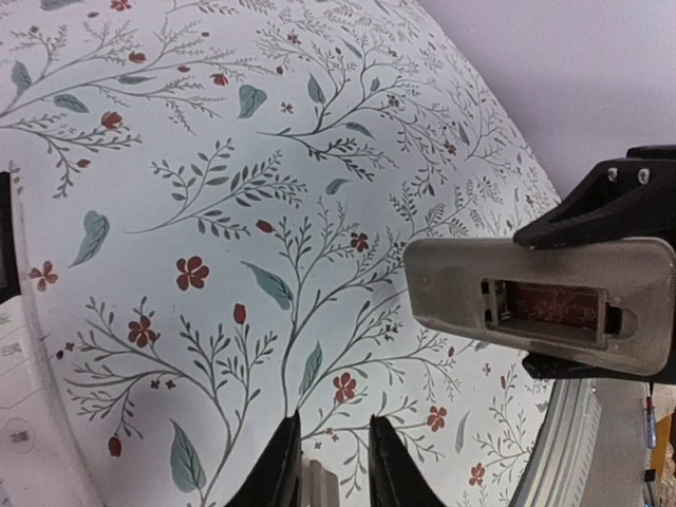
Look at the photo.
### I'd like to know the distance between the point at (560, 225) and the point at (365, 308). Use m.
0.121 metres

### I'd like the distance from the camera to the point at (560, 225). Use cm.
10.9 centimetres

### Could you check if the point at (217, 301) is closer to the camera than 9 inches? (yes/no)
Yes

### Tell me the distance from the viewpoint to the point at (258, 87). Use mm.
222 millimetres

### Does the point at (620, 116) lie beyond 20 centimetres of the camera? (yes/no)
Yes

